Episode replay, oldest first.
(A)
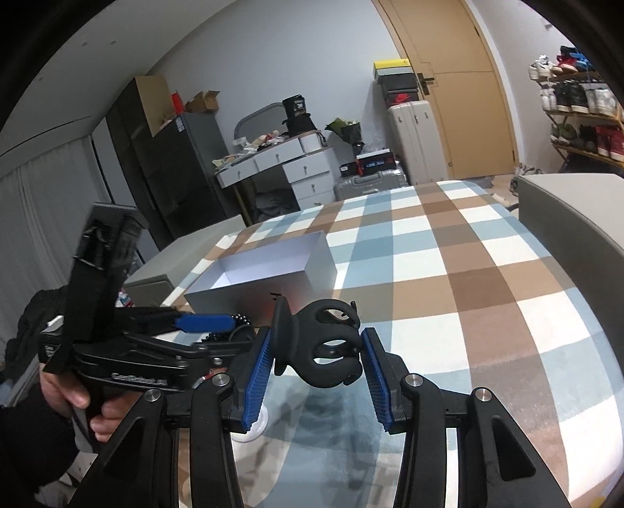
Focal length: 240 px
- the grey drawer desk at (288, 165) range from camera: 1.69 m
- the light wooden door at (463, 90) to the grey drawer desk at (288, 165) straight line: 1.70 m
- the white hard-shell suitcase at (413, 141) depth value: 1.35 m
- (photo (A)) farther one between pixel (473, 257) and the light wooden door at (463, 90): The light wooden door at (463, 90)
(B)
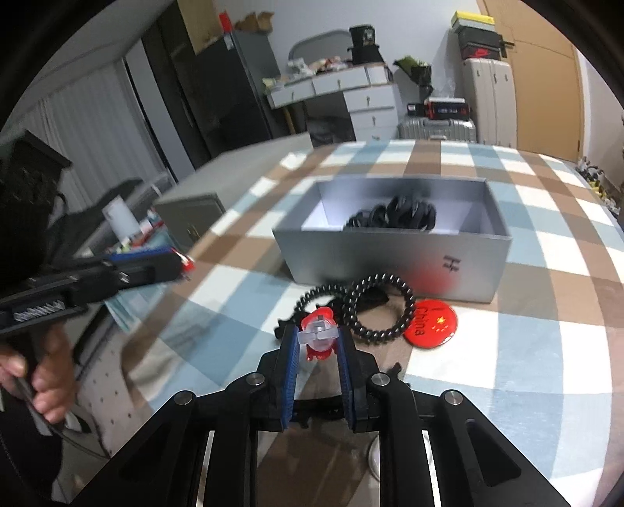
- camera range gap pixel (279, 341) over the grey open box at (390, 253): 0.03 m
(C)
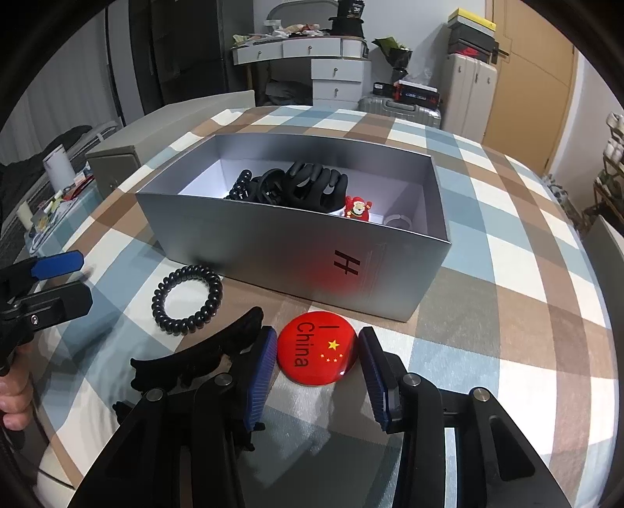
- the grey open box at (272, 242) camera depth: 0.11 m
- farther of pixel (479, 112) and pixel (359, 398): Pixel (479, 112)
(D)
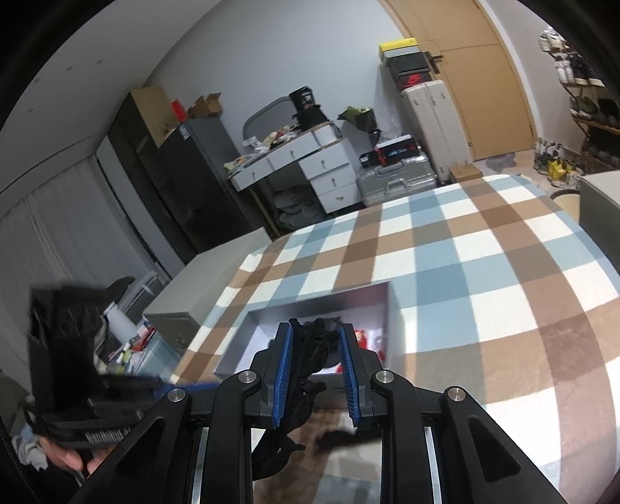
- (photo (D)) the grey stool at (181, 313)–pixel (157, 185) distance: 2.40 m
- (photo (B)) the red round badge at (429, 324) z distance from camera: 0.16 m
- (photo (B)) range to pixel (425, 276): 0.17 m
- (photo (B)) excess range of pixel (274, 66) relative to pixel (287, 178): 1.12 m
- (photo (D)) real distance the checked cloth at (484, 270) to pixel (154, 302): 0.92 m
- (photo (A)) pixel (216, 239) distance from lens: 0.66 m
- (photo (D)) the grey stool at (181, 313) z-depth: 0.48 m
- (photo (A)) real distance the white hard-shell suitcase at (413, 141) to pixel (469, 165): 0.85 m
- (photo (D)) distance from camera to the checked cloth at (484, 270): 0.24 m
